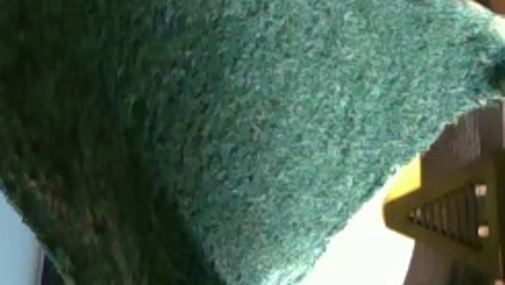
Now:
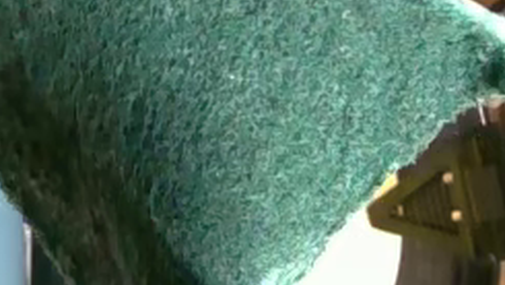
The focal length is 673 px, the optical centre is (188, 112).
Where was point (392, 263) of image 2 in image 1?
[401, 264]
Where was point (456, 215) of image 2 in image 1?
[483, 231]
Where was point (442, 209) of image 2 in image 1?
[466, 222]
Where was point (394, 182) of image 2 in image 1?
[417, 184]
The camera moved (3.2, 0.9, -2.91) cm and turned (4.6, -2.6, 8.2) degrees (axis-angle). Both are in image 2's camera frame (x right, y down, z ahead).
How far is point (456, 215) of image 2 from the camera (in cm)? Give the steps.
In image 1: (483, 231)
Lens distortion: small
Without the rotation = (483, 231) rotated by (-4.6, 2.6, -8.2) degrees = (544, 243)
Parallax in x = 544 - 456 = 88 px
Pixels from centre = 544 - 188 = 356 px
Depth = (focal length · move right - pixels from centre · move ahead) / parallax = (673 · 3.2 - 356 · (-2.91)) / 88 = (2153.6 - (-1035.96)) / 88 = 3189.56 / 88 = 36.2 cm
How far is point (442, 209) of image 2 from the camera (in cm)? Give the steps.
In image 1: (466, 222)
Lens distortion: small
Without the rotation = (466, 222) rotated by (-4.6, 2.6, -8.2) degrees = (524, 236)
Parallax in x = 524 - 442 = 82 px
Pixels from centre = 524 - 188 = 336 px
Depth = (focal length · move right - pixels from centre · move ahead) / parallax = (673 · 3.2 - 336 · (-2.91)) / 82 = (2153.6 - (-977.76)) / 82 = 3131.36 / 82 = 38.2 cm
